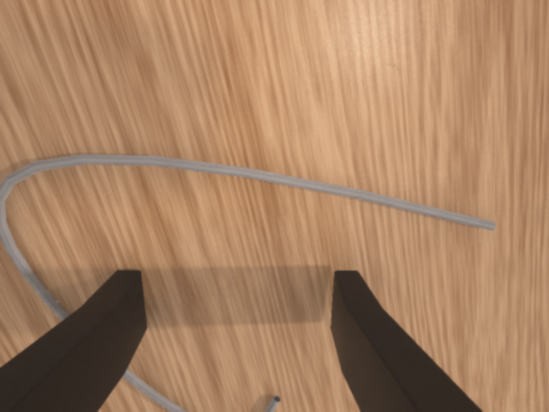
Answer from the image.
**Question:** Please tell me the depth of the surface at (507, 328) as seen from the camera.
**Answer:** 14.8cm

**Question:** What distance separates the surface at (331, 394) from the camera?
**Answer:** 15.4cm

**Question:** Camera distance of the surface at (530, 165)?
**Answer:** 12.5cm

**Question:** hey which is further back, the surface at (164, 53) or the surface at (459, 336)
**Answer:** the surface at (459, 336)

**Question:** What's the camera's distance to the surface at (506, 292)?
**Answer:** 14.2cm

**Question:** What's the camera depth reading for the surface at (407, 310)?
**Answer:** 14.2cm

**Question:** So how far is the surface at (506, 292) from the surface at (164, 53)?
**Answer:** 14.5cm

